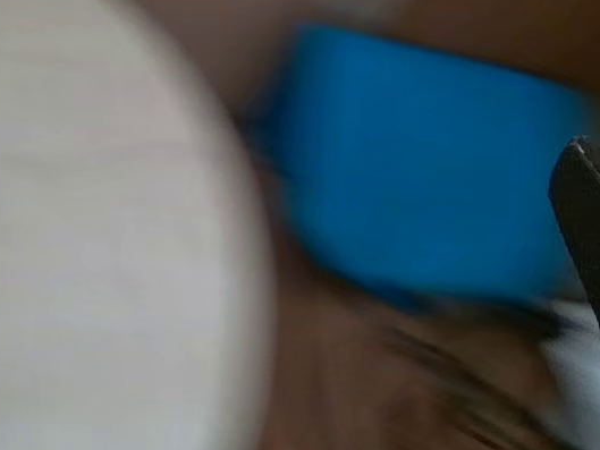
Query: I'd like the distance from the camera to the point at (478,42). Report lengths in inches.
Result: 34.3 inches
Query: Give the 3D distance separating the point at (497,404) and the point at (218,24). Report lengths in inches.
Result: 19.2 inches
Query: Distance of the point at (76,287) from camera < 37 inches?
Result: Yes
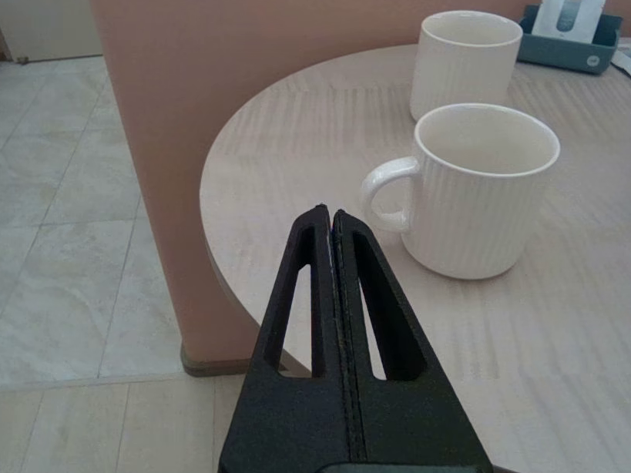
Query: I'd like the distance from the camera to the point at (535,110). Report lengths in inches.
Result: 21.3 inches
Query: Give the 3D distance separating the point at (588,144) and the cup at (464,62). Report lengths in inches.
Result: 6.0 inches
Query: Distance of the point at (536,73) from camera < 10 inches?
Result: No
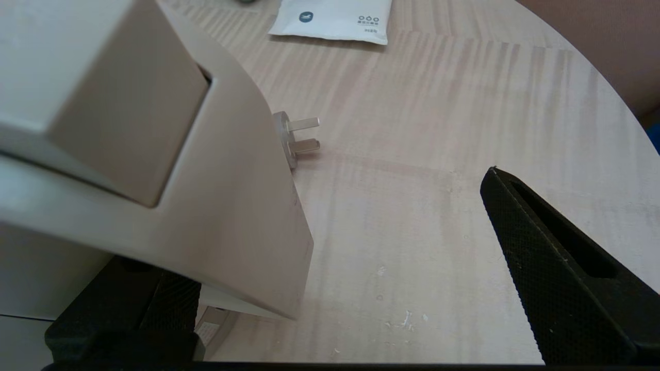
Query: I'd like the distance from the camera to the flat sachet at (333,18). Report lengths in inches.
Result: 10.5 inches
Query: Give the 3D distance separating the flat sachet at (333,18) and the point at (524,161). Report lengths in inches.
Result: 7.1 inches
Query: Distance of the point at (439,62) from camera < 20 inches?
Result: Yes
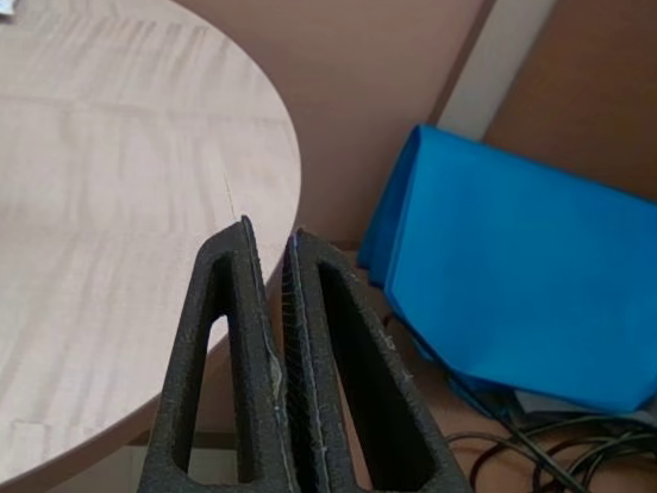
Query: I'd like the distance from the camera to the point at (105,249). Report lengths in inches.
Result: 15.6 inches
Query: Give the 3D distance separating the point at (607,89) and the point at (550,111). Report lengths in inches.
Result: 2.2 inches
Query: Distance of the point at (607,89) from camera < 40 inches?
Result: Yes
